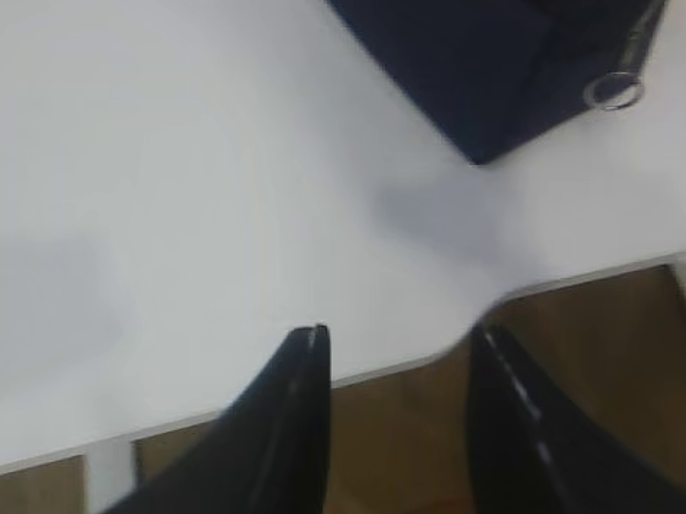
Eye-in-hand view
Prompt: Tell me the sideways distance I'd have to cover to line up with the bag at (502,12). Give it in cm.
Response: right 5.2 centimeters

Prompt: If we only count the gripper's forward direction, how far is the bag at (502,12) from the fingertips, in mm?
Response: 249 millimeters

